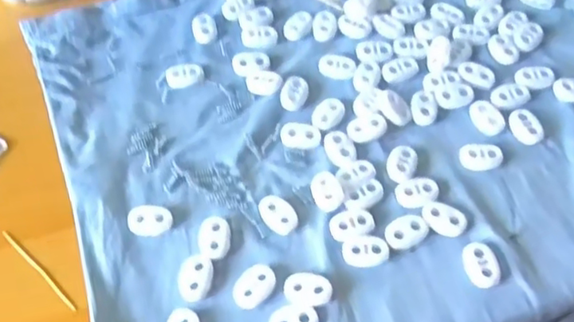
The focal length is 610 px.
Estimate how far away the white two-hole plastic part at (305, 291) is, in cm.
29.0
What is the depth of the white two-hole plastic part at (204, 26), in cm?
39.0
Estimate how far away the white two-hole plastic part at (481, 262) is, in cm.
29.4
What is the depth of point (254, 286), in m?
0.291
